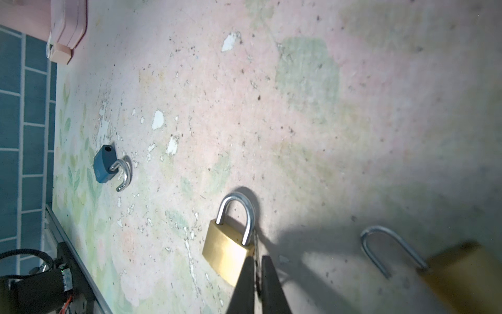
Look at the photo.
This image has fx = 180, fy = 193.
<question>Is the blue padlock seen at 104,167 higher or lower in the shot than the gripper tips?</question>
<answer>Higher.</answer>
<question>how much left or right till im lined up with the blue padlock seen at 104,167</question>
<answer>Left by 18.2 cm.</answer>
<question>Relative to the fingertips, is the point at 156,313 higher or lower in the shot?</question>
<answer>Lower.</answer>
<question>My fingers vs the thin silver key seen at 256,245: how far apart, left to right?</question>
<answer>Right by 0.2 cm.</answer>
